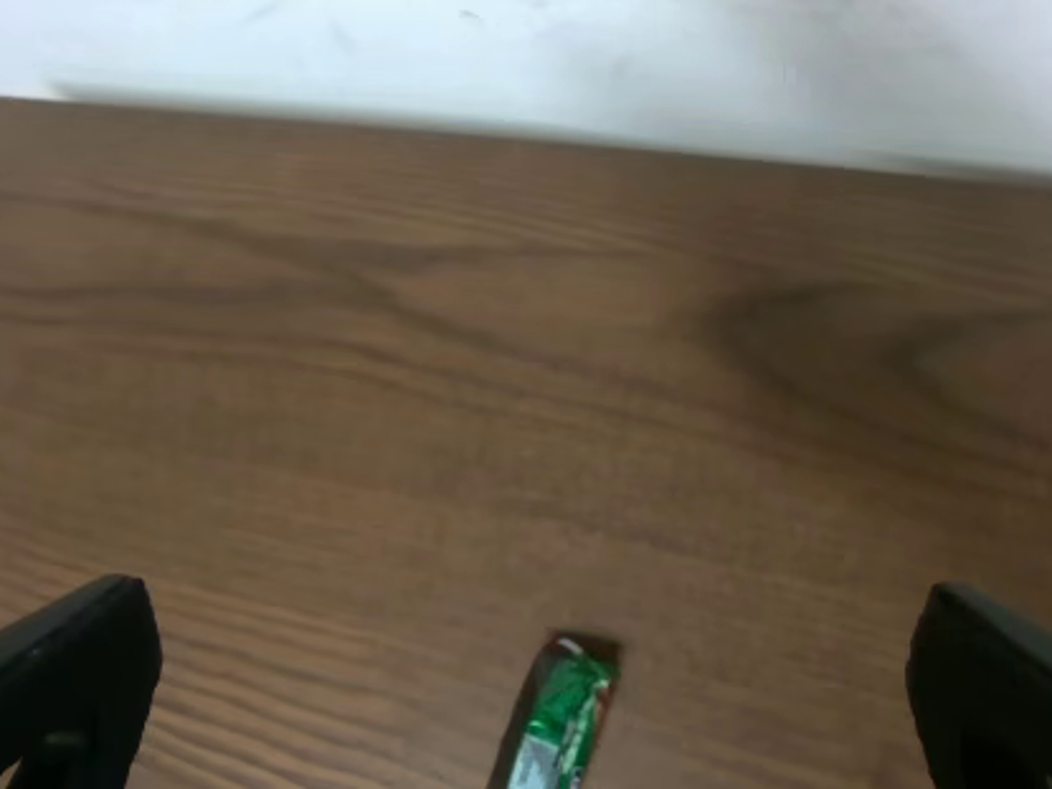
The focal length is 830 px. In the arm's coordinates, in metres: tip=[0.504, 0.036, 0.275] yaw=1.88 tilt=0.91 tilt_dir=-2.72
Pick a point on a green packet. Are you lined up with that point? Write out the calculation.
Green packet: at (556, 724)
Spot straight below the gripper: (619, 698)
Gap right in the image: about -0.023 m
Gap up in the image: about -0.010 m
Image right, in the arm's axes = (cos(yaw), sin(yaw)) = (cos(1.88), sin(1.88)) = (-0.304, 0.953)
Image up, in the arm's axes = (-sin(yaw), cos(yaw)) = (-0.953, -0.304)
Move = gap right * image right + gap up * image up = -0.023 * (-0.304, 0.953) + (-0.010) * (-0.953, -0.304) = (0.017, -0.019) m
New position = tip + move = (0.504, 0.036) + (0.017, -0.019) = (0.521, 0.017) m
Length of the move = sqrt(0.017^2 + (-0.019)^2) = 0.025 m
Lined up (within 0.02 m)? 0.025 >= 0.02, so no
